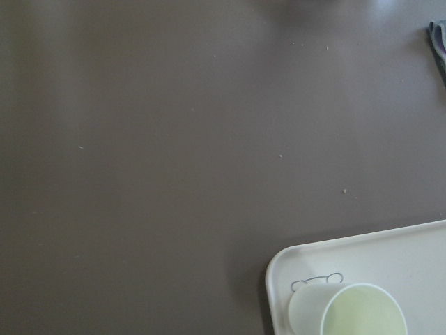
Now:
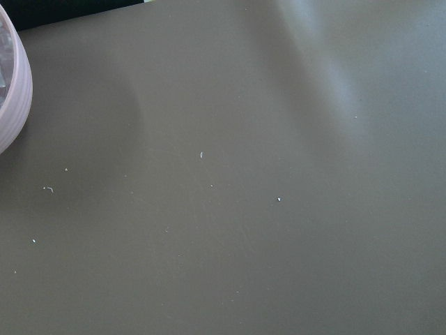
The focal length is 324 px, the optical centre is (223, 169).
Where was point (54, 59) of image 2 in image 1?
out of view
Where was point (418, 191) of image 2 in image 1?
[136, 253]
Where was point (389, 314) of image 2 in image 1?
out of view
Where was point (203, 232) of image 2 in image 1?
out of view
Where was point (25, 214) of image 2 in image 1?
out of view
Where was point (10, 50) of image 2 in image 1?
out of view
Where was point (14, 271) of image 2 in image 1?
out of view
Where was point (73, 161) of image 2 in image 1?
out of view
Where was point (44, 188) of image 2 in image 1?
out of view
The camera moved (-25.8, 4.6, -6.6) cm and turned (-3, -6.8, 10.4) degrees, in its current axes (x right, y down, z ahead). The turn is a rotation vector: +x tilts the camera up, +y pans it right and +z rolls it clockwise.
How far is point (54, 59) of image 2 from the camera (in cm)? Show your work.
Same point in image 1: out of view, so can't triangulate
Depth by eye ~ 37.1 cm
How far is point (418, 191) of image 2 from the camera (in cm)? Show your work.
Same point in image 1: (136, 253)
Lens distortion: small
With the camera's turn undone = (136, 253) rotated by (3, 6.8, -10.4) degrees = (191, 244)
Shift in x = 191 - 418 = -227 px
Pixels from centre = 191 - 223 = -32 px
Depth = (focal length * move right - pixels from centre * move ahead) / shift = (324 * (-25.8) - (-32) * (-6.6)) / (-227) = (-8359.2 - 211.2) / (-227) = -8570.4 / (-227) = 37.8 cm
